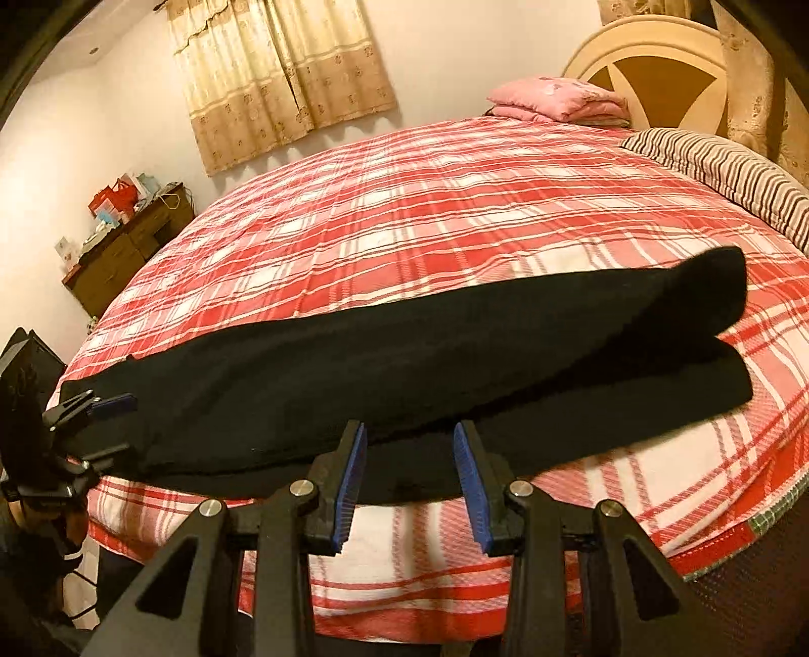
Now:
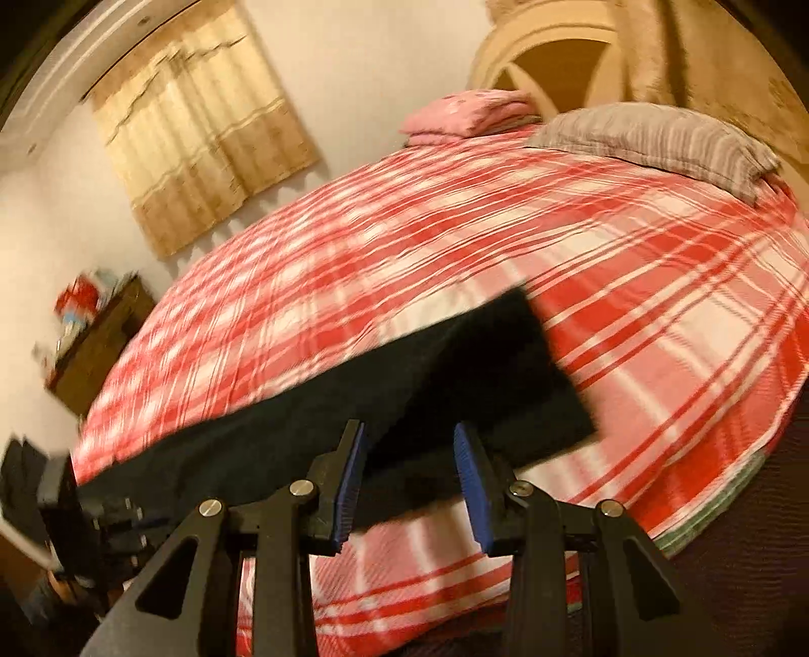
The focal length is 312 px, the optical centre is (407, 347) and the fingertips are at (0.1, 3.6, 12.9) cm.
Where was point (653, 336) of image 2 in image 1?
[767, 341]
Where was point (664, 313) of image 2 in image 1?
[772, 327]
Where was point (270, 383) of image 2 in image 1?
[360, 296]
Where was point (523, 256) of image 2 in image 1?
[646, 241]
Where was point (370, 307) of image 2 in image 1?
[488, 243]
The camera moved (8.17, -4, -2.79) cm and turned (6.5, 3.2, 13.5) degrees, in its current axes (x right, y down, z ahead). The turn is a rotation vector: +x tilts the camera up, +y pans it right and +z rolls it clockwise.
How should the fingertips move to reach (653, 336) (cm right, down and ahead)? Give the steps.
Same point in image 1: (767, 341)
Lens distortion: too large to triangulate
Estimated depth ≈ 13.8 cm
Right of the camera ≈ 14.1 cm
Down from the camera ≈ -0.7 cm
From the fingertips = (right, down, depth) - fingertips = (14.1, -0.7, 13.8) - (0.1, 3.6, 12.9) = (14.0, -4.3, 0.9) cm
Would closing now pinch that exact spot? no
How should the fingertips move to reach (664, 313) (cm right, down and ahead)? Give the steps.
Same point in image 1: (772, 327)
Lens distortion: too large to triangulate
Estimated depth ≈ 14.4 cm
Right of the camera ≈ 16.0 cm
Down from the camera ≈ -2.1 cm
From the fingertips = (right, down, depth) - fingertips = (16.0, -2.1, 14.4) - (0.1, 3.6, 12.9) = (15.9, -5.7, 1.5) cm
Would closing now pinch that exact spot? no
